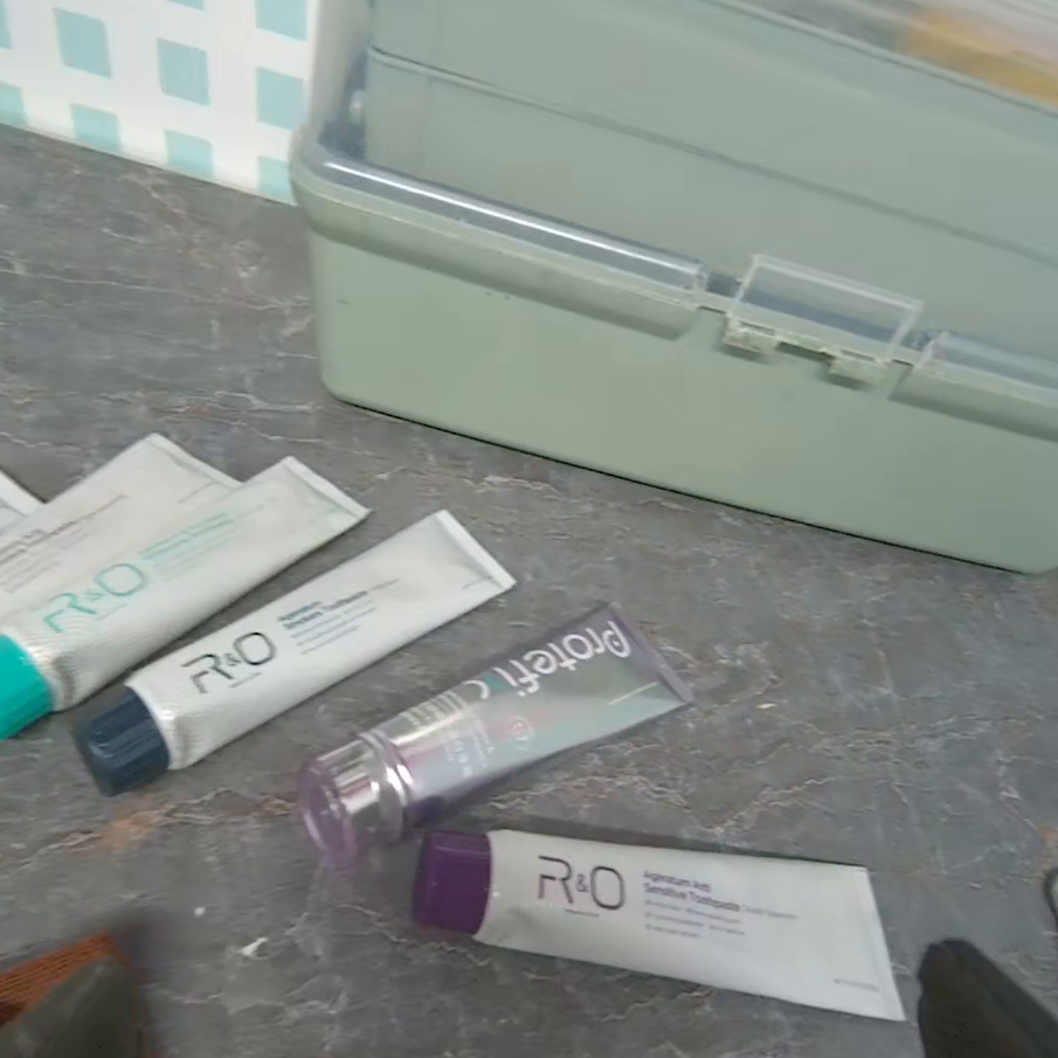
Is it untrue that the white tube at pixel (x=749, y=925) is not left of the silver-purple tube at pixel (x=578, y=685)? no
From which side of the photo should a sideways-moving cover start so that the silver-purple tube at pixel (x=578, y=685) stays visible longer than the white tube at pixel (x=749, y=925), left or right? right
